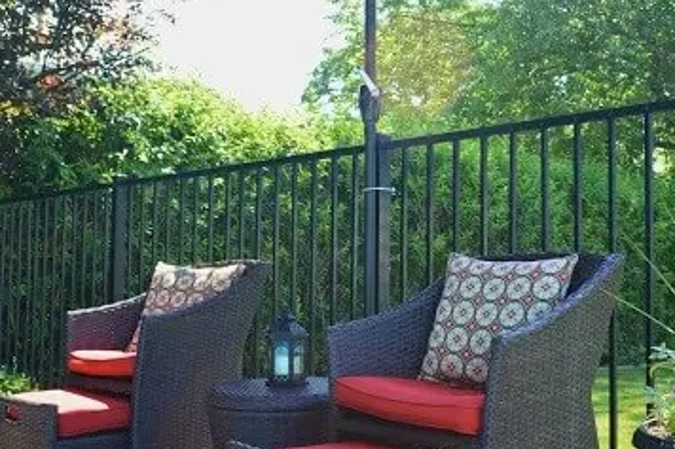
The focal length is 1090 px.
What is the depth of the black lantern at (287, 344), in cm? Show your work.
Edge pixels: (287, 310), (285, 388)
Real span ≈ 25.6 cm
Apparent span = √((287 - 285)² + (388 - 310)²) = 78 px
Depth = focal length × real span / apparent span = 1090 × 25.6 / 78 = 357.7 cm
